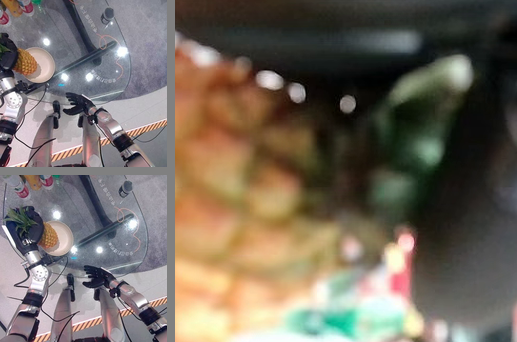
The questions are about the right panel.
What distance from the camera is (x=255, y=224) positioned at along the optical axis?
0.09 meters

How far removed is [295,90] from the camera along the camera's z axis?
90mm

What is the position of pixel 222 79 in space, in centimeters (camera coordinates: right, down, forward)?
(-3.1, -2.3, 9.0)

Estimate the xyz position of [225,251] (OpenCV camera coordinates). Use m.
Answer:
(-0.030, 0.020, 0.085)

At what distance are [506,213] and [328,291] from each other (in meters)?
0.06

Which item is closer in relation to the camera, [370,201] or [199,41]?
[199,41]

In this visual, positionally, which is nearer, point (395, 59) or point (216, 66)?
point (395, 59)

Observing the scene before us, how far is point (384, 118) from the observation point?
0.283ft

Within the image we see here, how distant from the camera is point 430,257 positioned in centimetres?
7.9

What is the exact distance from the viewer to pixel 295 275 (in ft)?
0.30

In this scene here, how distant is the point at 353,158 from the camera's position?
0.09m

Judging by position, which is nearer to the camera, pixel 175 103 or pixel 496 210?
pixel 496 210

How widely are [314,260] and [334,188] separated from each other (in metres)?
0.02

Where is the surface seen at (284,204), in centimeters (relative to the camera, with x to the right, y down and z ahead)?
(-1.5, 0.9, 8.7)

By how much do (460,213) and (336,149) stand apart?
0.04m

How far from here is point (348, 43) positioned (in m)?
0.06

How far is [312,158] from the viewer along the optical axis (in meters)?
0.09

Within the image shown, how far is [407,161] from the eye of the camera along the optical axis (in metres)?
0.08

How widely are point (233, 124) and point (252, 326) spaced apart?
0.189ft

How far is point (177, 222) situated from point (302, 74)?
4.5 centimetres
